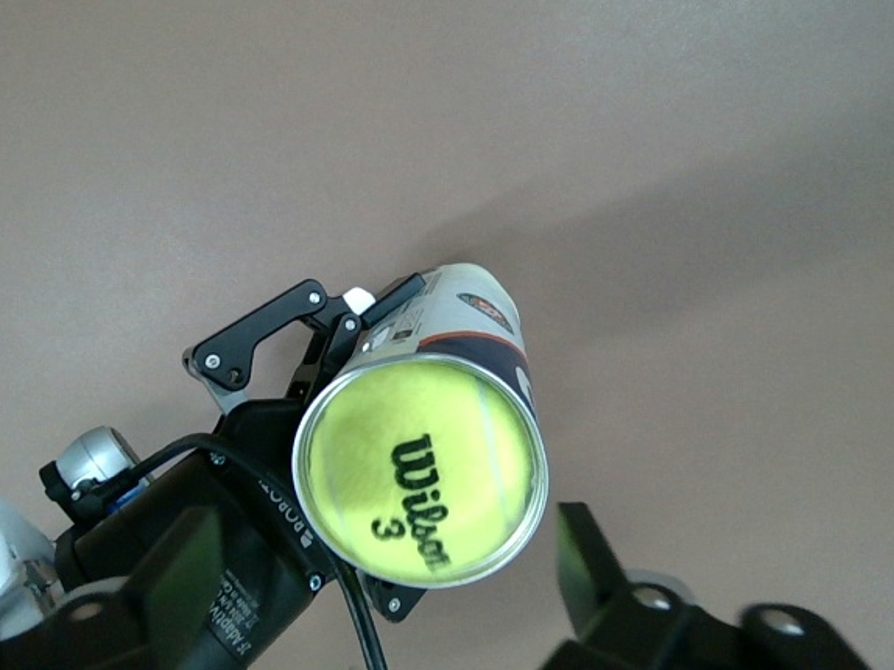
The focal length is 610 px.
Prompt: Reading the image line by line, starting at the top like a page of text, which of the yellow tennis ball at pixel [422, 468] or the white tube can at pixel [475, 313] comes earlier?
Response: the white tube can

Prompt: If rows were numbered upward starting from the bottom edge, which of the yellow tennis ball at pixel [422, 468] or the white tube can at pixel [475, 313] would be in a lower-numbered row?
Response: the yellow tennis ball

